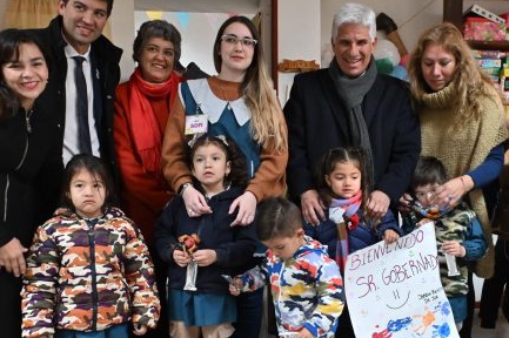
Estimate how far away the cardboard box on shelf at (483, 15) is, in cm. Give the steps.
Opposite edges: (464, 12), (506, 24)
True size ≈ 30.9 cm
Apparent size = √((506 − 464)² + (24 − 12)²) = 44 px
Focal length ≈ 600 px
Depth = focal length × true size / apparent size = 600 × 30.9 / 44 = 421.4 cm
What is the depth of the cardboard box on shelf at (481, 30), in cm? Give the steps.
Opposite edges: (462, 30), (506, 32)
True size ≈ 30.9 cm
Apparent size = √((506 − 462)² + (32 − 30)²) = 44 px
Depth = focal length × true size / apparent size = 600 × 30.9 / 44 = 421.4 cm
